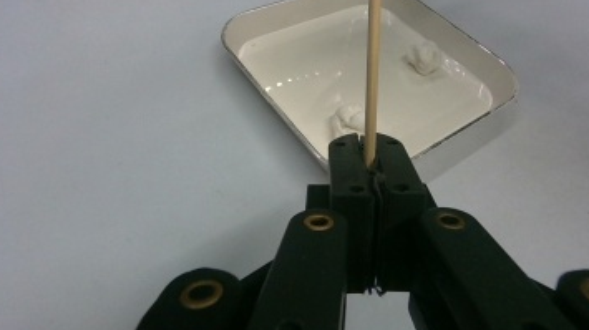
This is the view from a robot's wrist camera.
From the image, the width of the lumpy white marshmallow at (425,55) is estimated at 0.021 meters.
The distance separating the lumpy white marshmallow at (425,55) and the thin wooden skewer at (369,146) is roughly 0.164 meters.
